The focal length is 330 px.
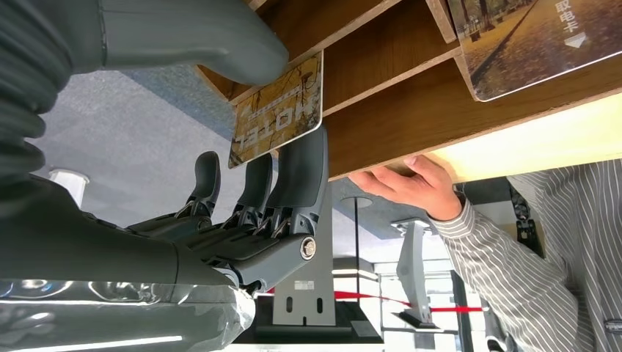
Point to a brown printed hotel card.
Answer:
(277, 110)

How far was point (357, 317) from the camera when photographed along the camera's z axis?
0.974m
